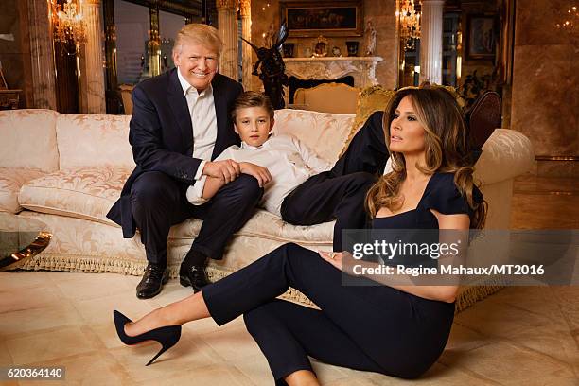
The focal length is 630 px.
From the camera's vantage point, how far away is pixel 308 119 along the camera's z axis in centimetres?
358

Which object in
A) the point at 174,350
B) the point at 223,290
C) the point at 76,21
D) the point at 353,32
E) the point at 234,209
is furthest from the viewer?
the point at 353,32

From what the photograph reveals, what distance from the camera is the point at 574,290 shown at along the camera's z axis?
9.75ft

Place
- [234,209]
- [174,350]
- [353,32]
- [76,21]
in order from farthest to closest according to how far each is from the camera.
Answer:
[353,32] → [76,21] → [234,209] → [174,350]

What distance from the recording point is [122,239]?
10.7 ft

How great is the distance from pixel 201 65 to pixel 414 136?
56.0 inches

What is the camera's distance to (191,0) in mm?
12383

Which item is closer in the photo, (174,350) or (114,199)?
(174,350)

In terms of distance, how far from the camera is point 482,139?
7.90ft

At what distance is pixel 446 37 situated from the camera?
40.9 ft

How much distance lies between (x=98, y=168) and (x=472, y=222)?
8.03 feet

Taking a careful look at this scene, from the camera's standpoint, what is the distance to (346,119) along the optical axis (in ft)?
11.4

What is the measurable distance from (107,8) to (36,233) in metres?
9.37

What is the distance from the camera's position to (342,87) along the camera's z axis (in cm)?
676

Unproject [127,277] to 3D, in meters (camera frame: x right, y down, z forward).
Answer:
(-0.83, 0.43, 3.25)

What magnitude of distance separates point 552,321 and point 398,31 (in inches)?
386

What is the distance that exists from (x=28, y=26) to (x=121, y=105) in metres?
3.30

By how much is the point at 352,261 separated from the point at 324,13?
10.7 meters

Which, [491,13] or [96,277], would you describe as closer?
[96,277]

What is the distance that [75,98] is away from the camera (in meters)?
9.68

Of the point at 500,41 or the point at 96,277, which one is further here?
the point at 500,41

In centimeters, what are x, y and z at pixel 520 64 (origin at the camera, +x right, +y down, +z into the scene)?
(269, -149, 735)

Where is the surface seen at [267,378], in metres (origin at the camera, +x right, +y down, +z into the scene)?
(-0.07, 0.59, 2.01)
